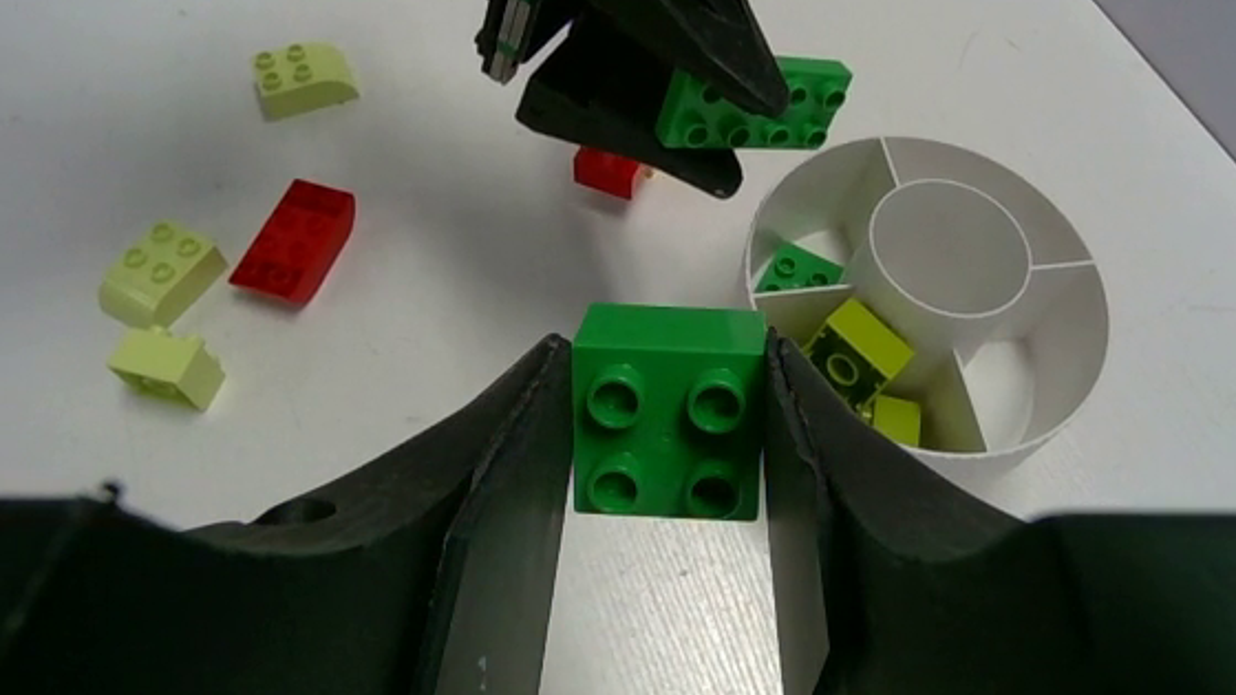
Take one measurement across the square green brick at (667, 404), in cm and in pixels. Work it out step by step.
Physical span ≈ 3.5 cm
Edges: (665, 516), (670, 308)
Apparent span = √((670 - 665)² + (516 - 308)²) = 208 px
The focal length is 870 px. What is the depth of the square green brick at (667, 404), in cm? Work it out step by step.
Distance from the camera = focal length · physical span / apparent span = 870 · 3.5 / 208 = 14.6 cm
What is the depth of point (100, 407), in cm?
37.6
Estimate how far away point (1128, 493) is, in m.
0.403
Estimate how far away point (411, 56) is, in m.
0.506
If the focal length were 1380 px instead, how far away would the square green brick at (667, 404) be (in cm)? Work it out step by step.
Distance from the camera = focal length · physical span / apparent span = 1380 · 3.5 / 208 = 23.2 cm
